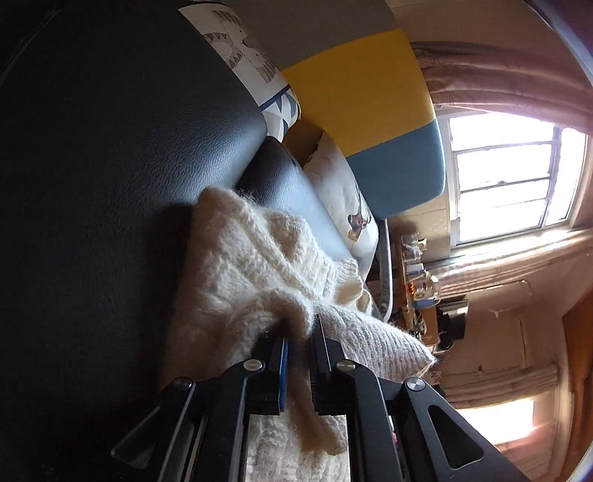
Between the surface at (392, 158) and the surface at (190, 312), which is at greater depth?
Answer: I'd go with the surface at (392, 158).
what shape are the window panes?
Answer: Rectangular
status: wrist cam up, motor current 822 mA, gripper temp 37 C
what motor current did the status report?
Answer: 822 mA
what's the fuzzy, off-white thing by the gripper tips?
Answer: A knitted garment, likely a sweater
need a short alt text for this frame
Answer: Gripper reaching for knitwear on a black couch
